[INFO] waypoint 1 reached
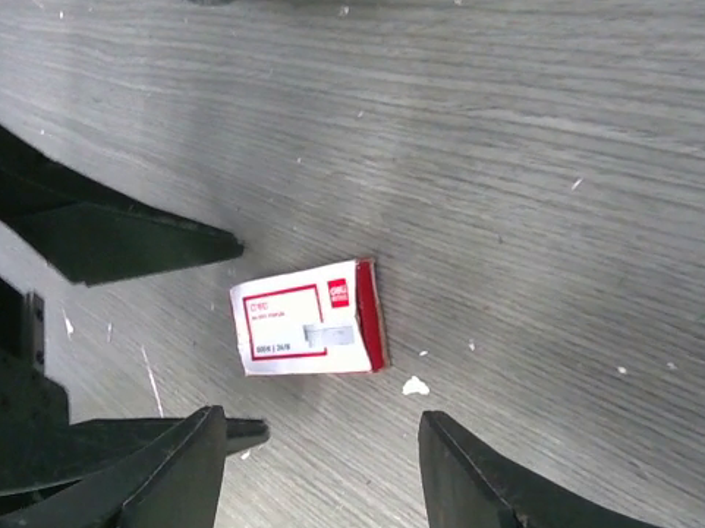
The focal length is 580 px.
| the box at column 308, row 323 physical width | 3.8 cm. |
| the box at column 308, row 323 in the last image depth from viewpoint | 21.4 cm. |
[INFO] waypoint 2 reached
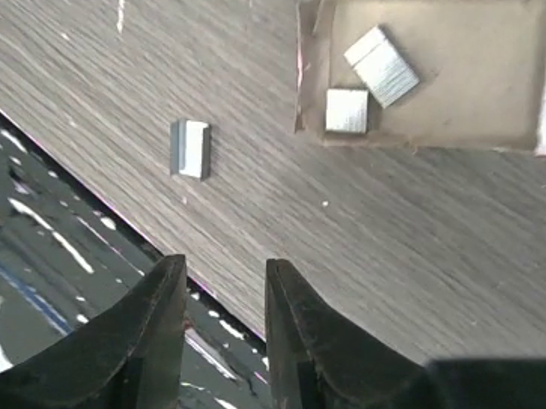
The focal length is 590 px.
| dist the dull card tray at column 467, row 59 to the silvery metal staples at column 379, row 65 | 2.3 cm. |
